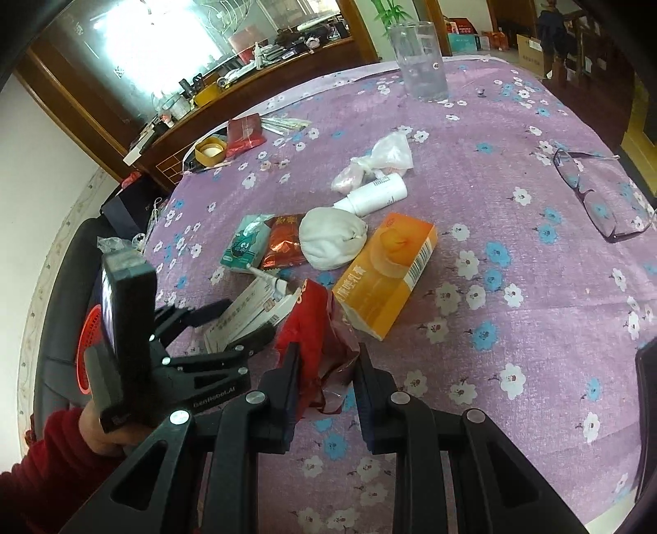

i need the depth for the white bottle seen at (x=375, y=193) 245 millimetres
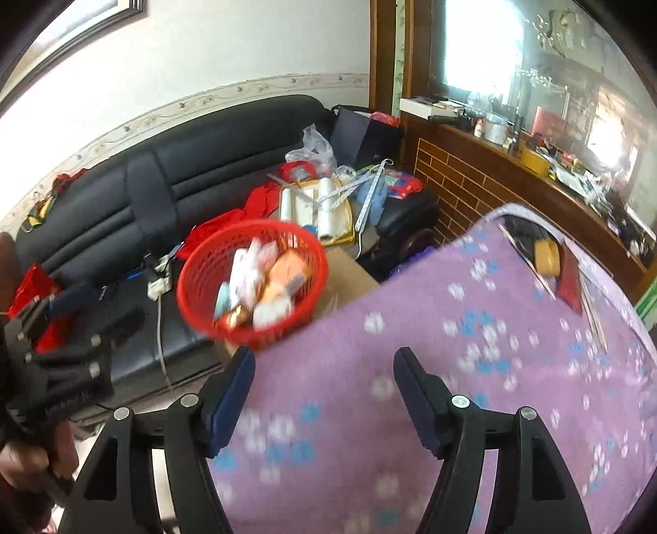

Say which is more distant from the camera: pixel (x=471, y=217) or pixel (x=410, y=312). Pixel (x=471, y=217)
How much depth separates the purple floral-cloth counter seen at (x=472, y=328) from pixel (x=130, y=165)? 448 millimetres
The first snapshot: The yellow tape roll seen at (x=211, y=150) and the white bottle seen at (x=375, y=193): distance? 430 millimetres
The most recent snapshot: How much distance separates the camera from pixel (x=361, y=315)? 308 millimetres
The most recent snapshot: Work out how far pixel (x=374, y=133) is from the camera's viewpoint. 943 millimetres
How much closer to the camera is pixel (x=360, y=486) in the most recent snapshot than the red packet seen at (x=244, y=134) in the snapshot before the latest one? 279 millimetres
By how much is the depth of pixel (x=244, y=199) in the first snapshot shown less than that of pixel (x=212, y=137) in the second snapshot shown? 505 millimetres
